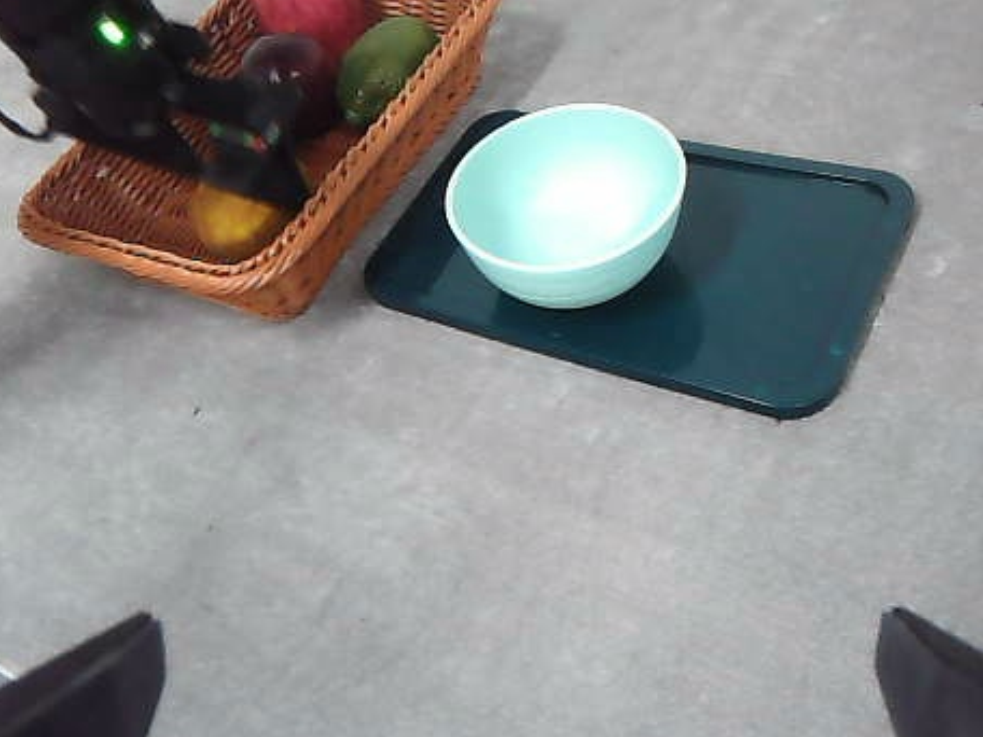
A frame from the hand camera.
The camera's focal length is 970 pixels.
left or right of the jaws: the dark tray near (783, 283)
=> Right.
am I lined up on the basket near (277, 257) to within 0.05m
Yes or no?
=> No.
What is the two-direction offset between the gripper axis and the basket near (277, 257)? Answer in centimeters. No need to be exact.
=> Left 12cm; down 3cm.
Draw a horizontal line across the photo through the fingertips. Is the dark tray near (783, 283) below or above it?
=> Above.
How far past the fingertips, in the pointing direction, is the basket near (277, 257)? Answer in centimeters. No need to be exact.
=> 38cm.
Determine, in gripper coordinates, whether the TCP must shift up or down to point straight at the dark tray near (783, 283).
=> Down.
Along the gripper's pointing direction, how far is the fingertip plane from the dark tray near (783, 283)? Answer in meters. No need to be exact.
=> 0.37m.
